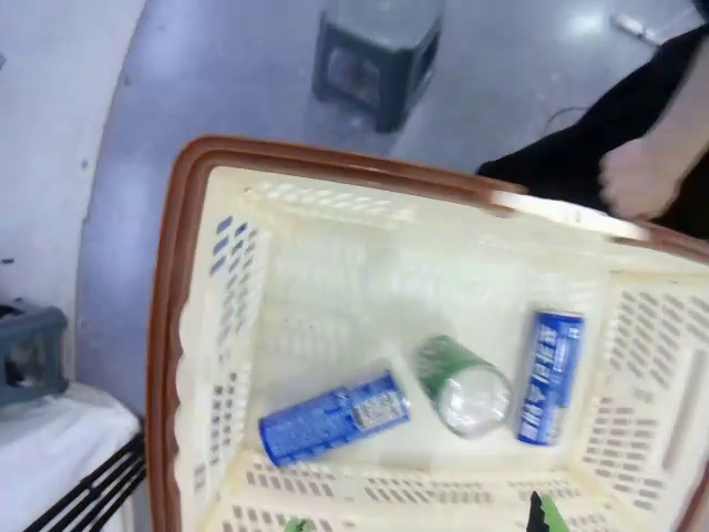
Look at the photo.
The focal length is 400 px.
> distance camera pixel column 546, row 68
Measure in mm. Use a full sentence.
Pixel column 546, row 68 has a depth from the camera of 1059 millimetres.
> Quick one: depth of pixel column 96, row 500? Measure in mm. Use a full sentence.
Pixel column 96, row 500 has a depth from the camera of 742 millimetres.
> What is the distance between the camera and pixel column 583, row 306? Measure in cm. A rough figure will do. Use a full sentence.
In camera coordinates, pixel column 583, row 306 has a depth of 37 centimetres.
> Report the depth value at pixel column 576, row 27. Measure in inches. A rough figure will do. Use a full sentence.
Pixel column 576, row 27 sits 41 inches from the camera.
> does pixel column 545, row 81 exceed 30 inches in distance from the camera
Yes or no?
yes
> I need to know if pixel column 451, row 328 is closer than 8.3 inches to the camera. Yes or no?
no
